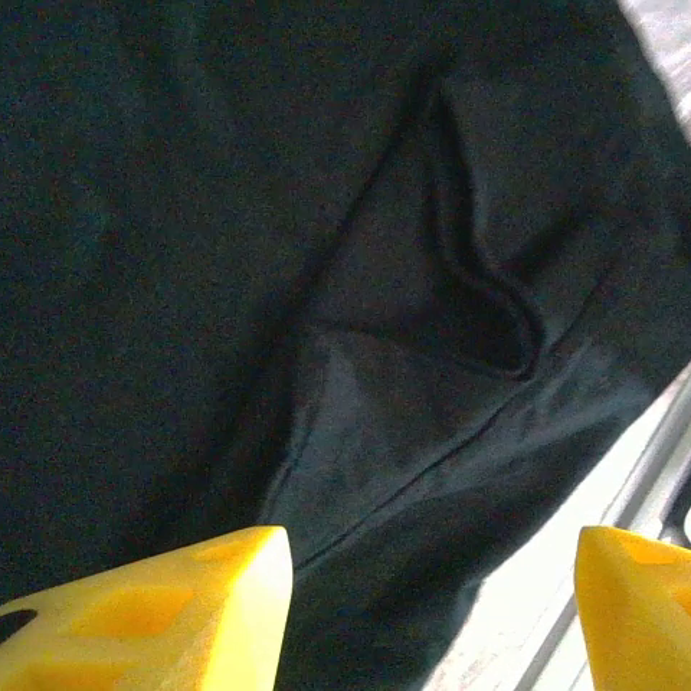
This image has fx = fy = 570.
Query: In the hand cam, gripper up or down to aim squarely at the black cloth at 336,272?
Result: up
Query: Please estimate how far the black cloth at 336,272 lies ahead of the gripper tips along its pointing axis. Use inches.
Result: approximately 3.9 inches
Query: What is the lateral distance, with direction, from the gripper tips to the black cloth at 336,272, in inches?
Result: left by 1.2 inches
